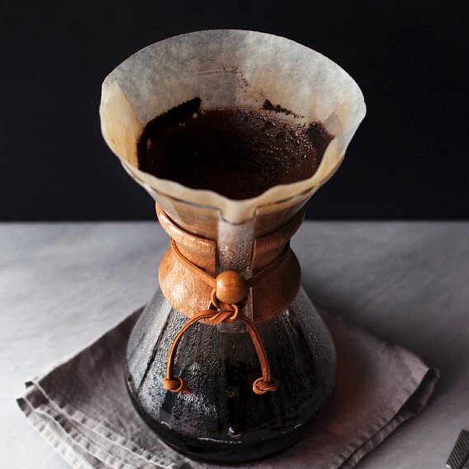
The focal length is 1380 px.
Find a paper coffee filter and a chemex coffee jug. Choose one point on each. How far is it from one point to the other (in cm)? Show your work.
Paper coffee filter: at (228, 85), depth ≈ 80.5 cm
Chemex coffee jug: at (226, 242), depth ≈ 74.5 cm
Difference in the image plane ≈ 9.4 cm
Depth difference = 80.5 - 74.5 = 6.0 cm
Distance = √(difference in the image plane² + depth difference²) = √(9.4² + 6.0²) = 11.2 cm
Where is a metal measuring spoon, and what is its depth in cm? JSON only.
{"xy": [462, 468], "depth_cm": 86.5}
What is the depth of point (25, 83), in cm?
96.7
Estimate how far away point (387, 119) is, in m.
0.979
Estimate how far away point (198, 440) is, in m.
0.836
